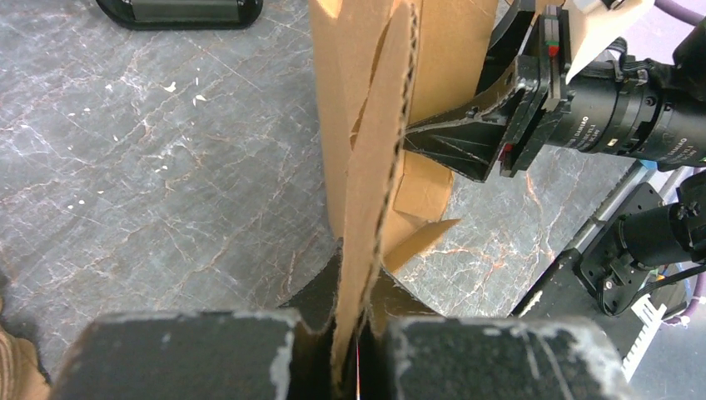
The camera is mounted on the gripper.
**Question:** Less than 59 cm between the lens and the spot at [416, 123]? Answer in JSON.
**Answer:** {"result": true}

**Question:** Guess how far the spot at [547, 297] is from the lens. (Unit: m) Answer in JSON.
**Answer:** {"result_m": 0.369}

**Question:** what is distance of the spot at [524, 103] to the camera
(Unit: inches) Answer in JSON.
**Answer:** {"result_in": 7.8}

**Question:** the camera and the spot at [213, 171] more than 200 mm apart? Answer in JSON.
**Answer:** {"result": true}

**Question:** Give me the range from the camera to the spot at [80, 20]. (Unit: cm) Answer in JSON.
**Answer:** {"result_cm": 30.4}

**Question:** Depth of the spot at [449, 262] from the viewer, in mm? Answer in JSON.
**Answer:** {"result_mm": 345}

